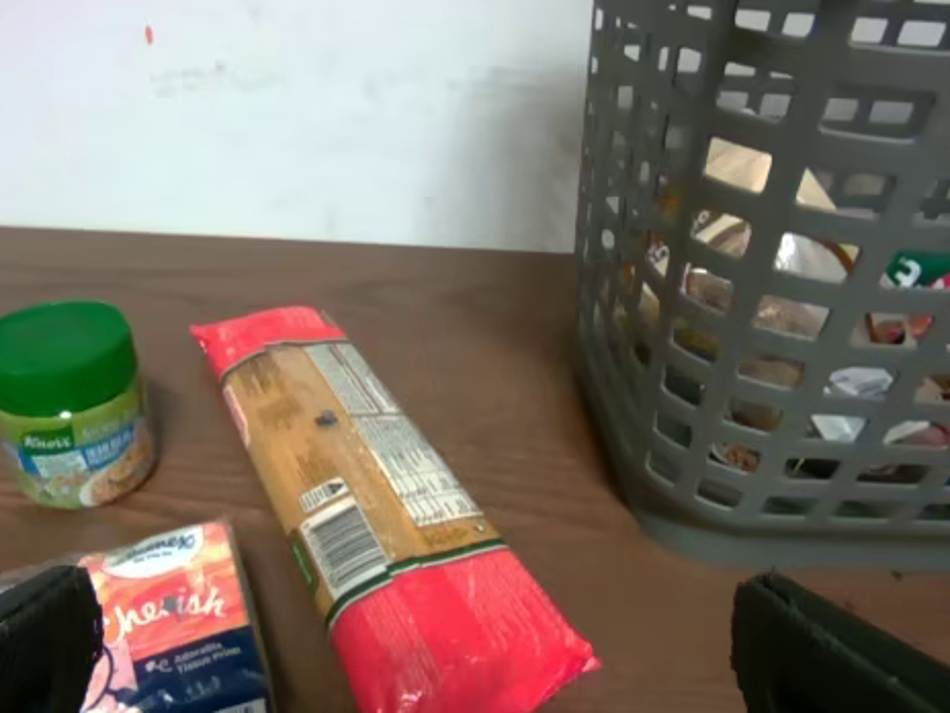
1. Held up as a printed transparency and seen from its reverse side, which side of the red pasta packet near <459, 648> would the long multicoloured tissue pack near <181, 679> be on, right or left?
right
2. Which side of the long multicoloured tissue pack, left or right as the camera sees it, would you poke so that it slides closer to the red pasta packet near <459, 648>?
left
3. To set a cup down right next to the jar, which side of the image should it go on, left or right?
left
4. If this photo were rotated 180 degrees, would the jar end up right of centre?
yes
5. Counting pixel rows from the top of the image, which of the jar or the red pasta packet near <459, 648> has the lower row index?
the jar
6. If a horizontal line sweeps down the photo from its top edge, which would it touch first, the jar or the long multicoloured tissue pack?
the jar
